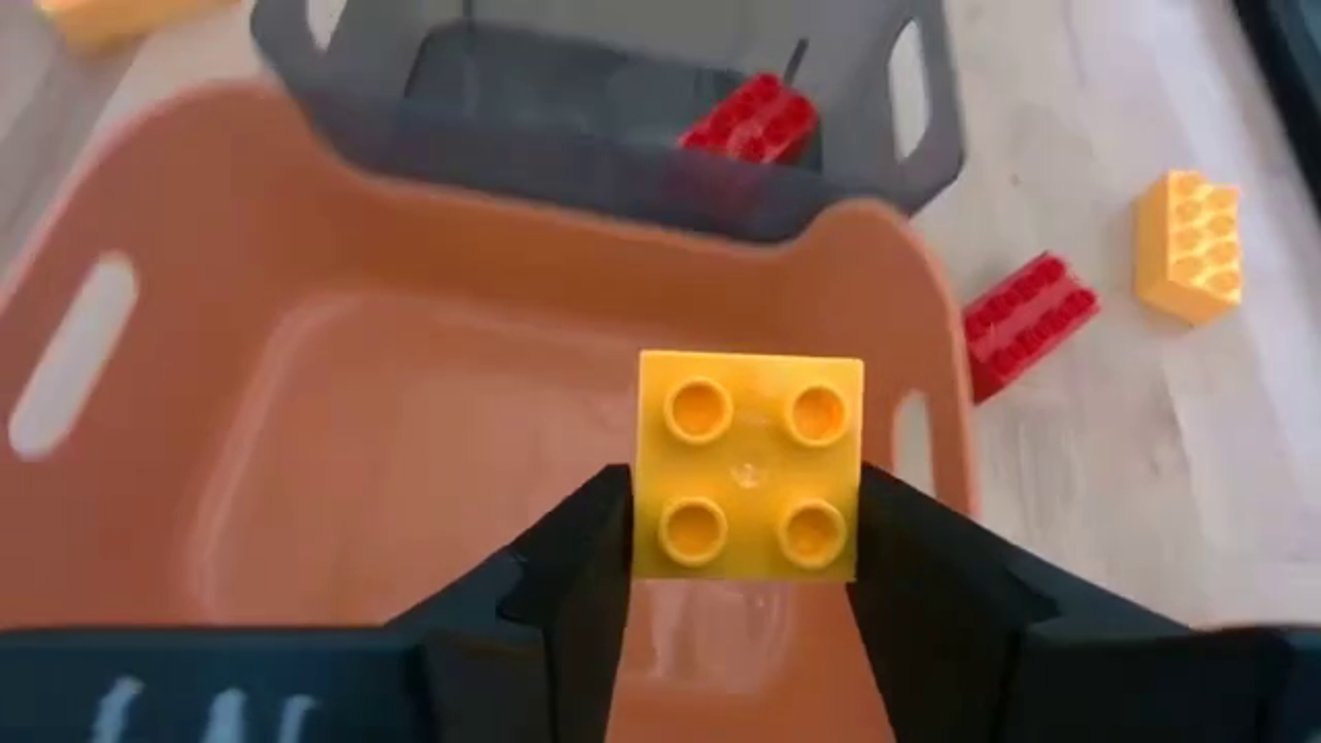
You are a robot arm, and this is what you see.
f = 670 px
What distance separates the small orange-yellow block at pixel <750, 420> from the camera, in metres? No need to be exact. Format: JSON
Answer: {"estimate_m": 0.09}
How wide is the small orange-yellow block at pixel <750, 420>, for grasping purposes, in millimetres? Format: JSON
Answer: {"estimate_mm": 31}
